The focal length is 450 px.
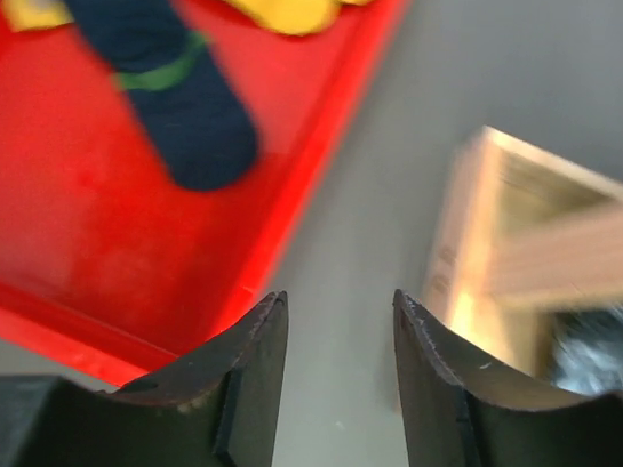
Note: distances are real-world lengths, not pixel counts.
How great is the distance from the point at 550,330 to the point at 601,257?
163 mm

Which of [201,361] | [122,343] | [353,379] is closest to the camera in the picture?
[201,361]

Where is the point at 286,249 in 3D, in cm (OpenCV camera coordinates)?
(-1.9, 1.2, 34.5)

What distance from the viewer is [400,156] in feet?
1.251

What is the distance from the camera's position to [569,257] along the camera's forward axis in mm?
255

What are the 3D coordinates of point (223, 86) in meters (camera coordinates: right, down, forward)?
(-0.065, -0.110, 0.338)

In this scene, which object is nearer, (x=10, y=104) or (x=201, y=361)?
(x=201, y=361)

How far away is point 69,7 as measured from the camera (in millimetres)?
331

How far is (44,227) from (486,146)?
1.073 ft

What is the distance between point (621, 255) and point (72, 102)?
363 mm

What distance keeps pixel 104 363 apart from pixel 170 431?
213 mm

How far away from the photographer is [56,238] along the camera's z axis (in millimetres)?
310

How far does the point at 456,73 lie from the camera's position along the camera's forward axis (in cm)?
40.8

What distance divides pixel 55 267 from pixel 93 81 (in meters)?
0.136

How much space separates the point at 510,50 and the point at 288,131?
0.243 m

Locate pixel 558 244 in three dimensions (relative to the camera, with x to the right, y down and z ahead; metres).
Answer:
(0.154, 0.007, 0.268)

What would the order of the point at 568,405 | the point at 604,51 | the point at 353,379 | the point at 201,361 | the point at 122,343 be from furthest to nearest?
the point at 604,51 > the point at 353,379 > the point at 122,343 > the point at 201,361 > the point at 568,405

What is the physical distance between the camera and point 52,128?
1.056 ft

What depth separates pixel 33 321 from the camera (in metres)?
0.238

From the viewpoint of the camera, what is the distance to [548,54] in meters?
0.436

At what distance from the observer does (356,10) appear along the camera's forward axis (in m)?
0.391

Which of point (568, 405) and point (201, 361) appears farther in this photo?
point (201, 361)

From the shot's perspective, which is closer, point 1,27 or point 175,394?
point 175,394
